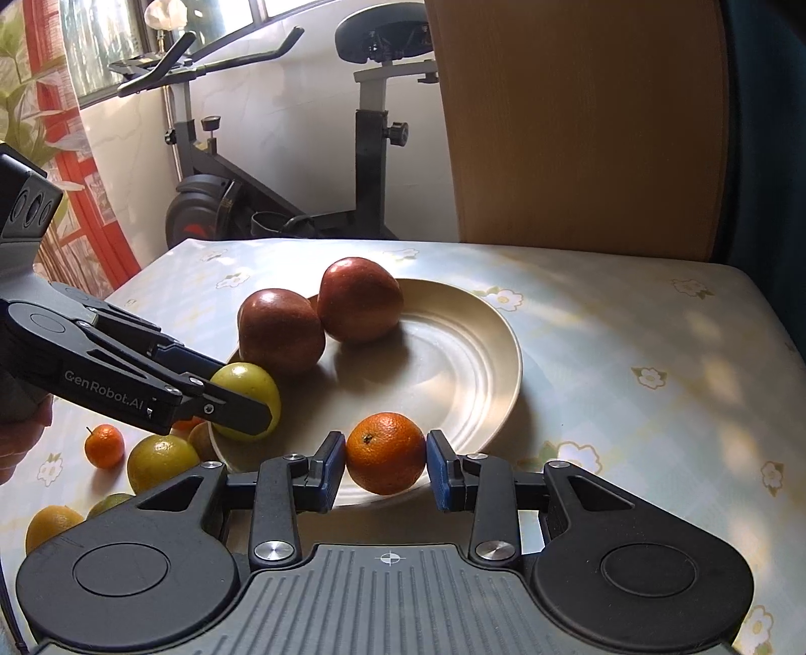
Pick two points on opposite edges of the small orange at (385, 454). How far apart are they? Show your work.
Real size ≈ 3.1 cm
Edges: (384, 412), (387, 495)
Apparent size = √((387 - 384)² + (495 - 412)²) = 83 px
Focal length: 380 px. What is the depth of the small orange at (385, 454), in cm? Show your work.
Depth = focal length · real size / apparent size = 380 · 3.1 / 83 = 14.2 cm
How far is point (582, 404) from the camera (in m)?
0.203
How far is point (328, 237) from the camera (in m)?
0.871
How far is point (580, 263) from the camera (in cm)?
32.5
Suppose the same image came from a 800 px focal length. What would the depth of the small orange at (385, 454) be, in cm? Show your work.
Depth = focal length · real size / apparent size = 800 · 3.1 / 83 = 29.9 cm
